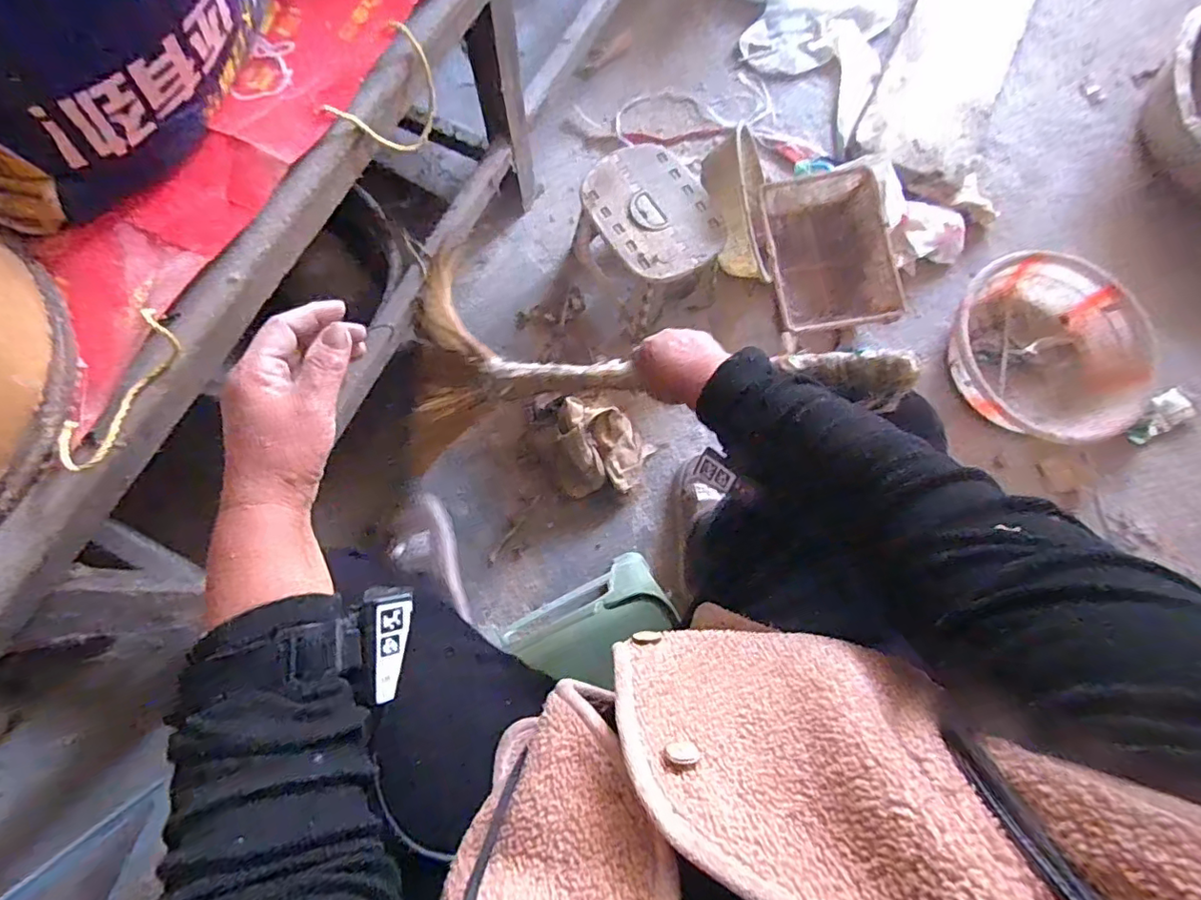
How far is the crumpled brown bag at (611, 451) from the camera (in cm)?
93.2
